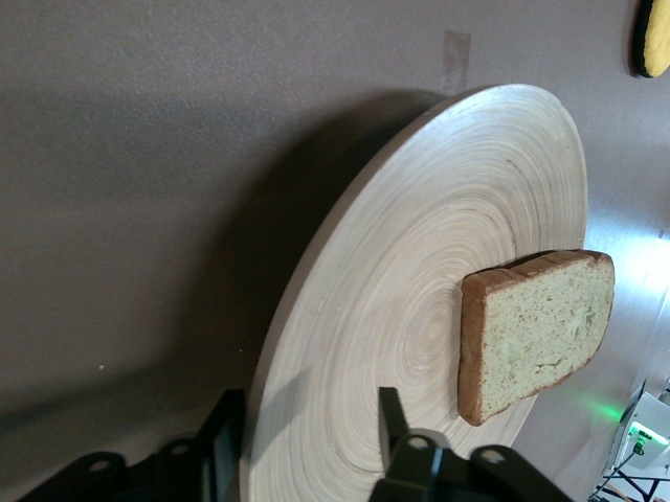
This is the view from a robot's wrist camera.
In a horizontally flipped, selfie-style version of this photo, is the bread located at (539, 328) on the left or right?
Left

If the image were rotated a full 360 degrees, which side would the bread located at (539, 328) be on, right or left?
Right

